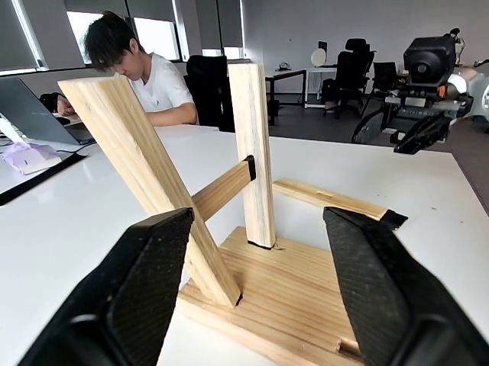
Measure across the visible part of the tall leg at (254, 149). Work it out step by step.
Real span ≈ 20.2 cm
Edges: (245, 64), (265, 246)
Apparent span = √((265 − 245)² + (246 − 64)²) = 183 px
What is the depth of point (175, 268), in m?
0.081
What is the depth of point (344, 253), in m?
0.081
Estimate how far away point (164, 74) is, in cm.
100.1
